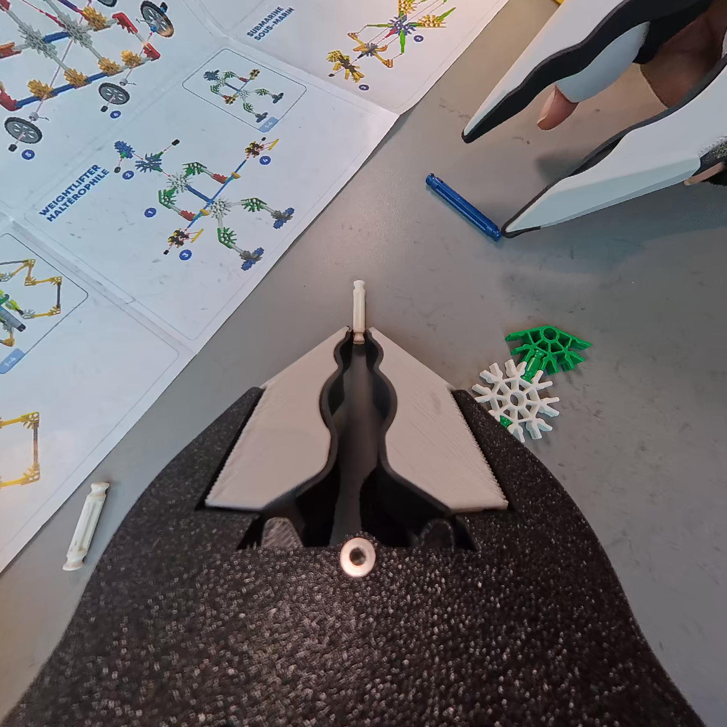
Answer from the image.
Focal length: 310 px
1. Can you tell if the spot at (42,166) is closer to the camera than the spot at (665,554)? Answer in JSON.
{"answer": false}
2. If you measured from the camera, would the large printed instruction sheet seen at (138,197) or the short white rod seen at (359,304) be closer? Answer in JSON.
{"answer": "short white rod"}
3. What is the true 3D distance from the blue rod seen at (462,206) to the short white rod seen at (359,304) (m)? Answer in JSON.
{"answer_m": 0.084}
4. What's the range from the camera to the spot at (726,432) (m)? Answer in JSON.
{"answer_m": 0.140}
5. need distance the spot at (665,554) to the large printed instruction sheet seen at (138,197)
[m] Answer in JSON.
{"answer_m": 0.320}
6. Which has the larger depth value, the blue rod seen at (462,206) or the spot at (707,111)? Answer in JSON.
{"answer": "blue rod seen at (462,206)"}
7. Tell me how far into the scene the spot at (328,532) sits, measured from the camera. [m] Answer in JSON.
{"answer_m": 0.132}
